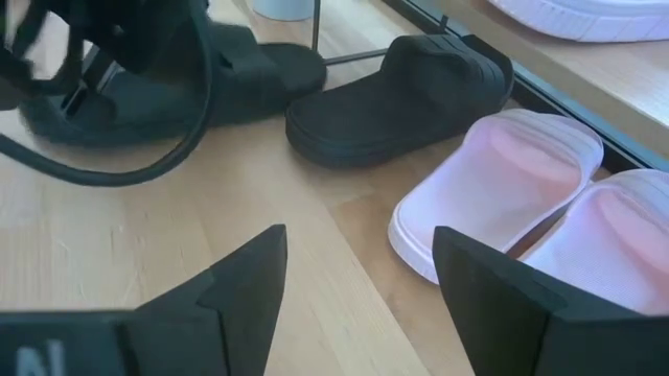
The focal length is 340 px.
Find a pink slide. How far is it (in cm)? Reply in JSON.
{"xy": [524, 163], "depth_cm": 30.0}
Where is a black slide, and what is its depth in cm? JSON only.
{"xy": [440, 85], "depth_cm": 34.4}
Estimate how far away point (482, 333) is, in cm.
7.8
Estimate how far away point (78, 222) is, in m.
0.253
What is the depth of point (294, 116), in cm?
30.9
